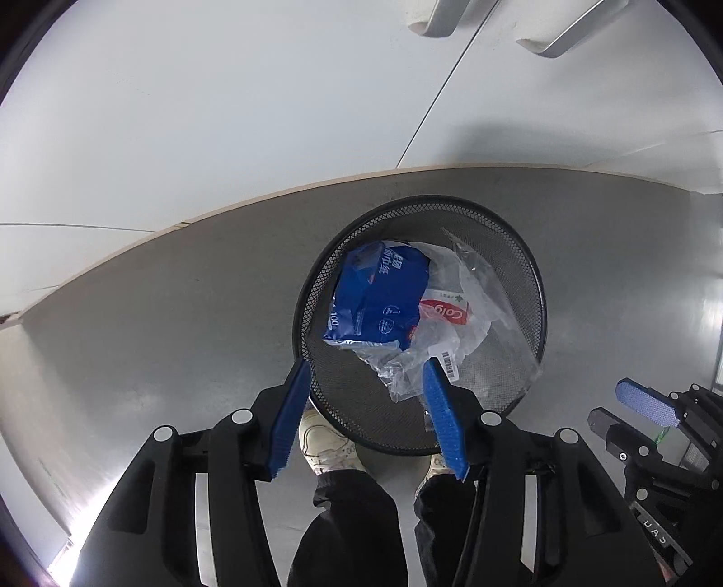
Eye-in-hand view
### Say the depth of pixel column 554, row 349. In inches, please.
20.0 inches.

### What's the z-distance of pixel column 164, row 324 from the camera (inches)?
18.4 inches.

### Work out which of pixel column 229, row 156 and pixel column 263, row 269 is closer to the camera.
Pixel column 229, row 156.

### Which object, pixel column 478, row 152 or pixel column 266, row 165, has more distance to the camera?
Pixel column 478, row 152.

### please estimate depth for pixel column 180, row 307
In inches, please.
18.3 inches.

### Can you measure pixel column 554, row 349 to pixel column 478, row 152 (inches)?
17.7 inches.

